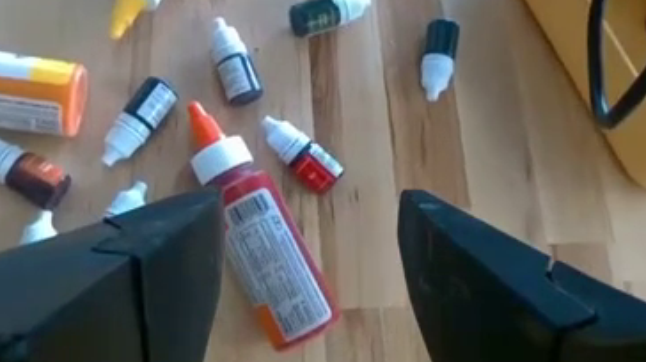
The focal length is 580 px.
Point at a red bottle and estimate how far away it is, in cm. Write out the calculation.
Position in the image: (267, 252)
Endpoints: (195, 104), (309, 338)
Apparent size = √((309 − 195)² + (338 − 104)²) = 260 px
Real size ≈ 12.0 cm
Depth = focal length × real size / apparent size = 580 × 12.0 / 260 = 26.8 cm
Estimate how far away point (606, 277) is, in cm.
32.3
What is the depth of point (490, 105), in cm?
34.4
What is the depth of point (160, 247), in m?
0.07
